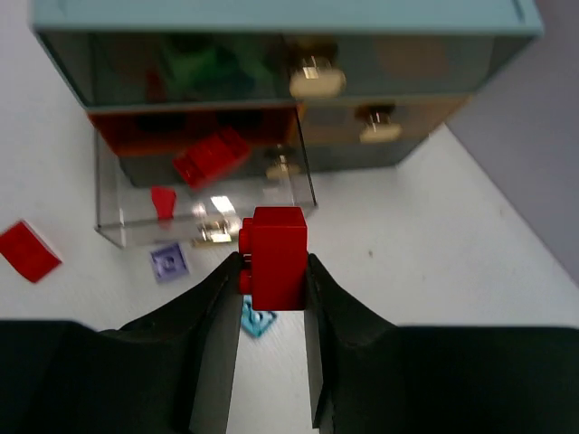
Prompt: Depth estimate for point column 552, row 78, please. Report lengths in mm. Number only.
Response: 368

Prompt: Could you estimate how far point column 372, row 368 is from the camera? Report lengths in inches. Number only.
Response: 1.6

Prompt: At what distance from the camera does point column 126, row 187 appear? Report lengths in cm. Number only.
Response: 39.9

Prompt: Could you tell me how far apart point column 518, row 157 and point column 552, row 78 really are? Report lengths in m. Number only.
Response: 0.104

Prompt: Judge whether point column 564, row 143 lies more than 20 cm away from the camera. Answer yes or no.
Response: yes

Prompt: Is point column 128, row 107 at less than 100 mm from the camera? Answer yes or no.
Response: no

